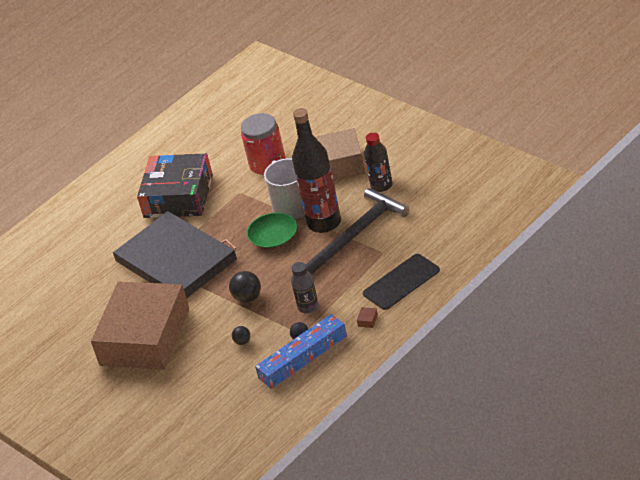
Guess how far the bottle at [314, 178] is from the lens. 3.81 m
How far from the camera would you say the box at [175, 254] is? 3.90 m
What depth does the camera see the spot at [117, 140] at? 5.78 m
